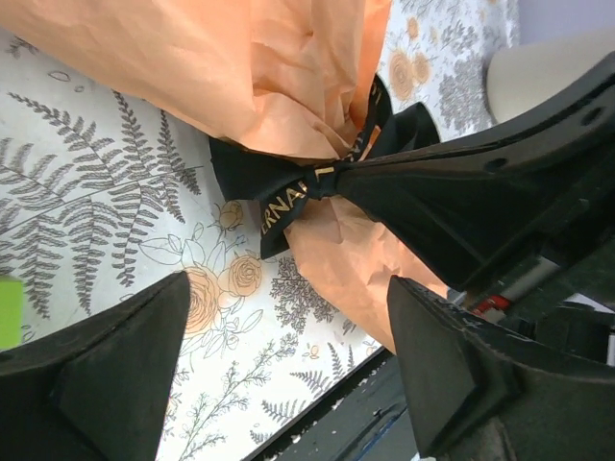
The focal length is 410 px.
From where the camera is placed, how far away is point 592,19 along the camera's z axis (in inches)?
23.66

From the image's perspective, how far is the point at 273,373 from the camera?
0.915 ft

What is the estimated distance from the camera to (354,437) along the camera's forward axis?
0.35 meters

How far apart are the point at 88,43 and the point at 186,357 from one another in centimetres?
16.5

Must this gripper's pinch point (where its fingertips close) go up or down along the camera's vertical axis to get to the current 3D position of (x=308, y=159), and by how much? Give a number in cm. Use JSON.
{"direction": "up", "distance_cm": 5.5}

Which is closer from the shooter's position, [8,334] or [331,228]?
[8,334]

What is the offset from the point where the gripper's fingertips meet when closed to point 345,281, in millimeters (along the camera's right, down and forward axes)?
(27, 7, 75)

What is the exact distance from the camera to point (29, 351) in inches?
3.07

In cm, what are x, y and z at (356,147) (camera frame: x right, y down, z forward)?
(2.6, -4.4, 21.9)

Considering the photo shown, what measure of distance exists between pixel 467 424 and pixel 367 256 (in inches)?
5.79

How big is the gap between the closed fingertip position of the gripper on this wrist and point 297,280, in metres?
0.15

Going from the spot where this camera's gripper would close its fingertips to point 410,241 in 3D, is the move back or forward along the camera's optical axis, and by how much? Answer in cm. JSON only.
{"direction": "forward", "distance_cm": 5.2}

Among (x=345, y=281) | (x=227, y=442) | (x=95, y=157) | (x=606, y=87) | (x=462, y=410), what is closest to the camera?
(x=462, y=410)

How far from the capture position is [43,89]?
177 mm

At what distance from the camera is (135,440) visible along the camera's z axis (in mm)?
96

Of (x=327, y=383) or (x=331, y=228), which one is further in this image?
(x=327, y=383)

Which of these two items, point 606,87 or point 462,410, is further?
point 606,87

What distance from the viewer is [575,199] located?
0.459 ft

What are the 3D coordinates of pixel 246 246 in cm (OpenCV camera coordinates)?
(-3.9, 1.0, 26.1)

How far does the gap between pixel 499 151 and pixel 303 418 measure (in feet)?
0.76

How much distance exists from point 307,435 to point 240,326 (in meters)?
0.11

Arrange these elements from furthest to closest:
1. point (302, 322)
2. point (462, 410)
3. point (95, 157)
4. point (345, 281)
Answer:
1. point (302, 322)
2. point (345, 281)
3. point (95, 157)
4. point (462, 410)

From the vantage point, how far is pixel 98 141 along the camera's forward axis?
0.19m

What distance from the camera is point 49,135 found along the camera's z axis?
0.18 meters

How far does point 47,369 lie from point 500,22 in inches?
26.54

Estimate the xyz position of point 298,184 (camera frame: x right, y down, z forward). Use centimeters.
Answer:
(-0.5, -2.3, 20.7)

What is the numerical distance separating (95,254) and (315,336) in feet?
0.56
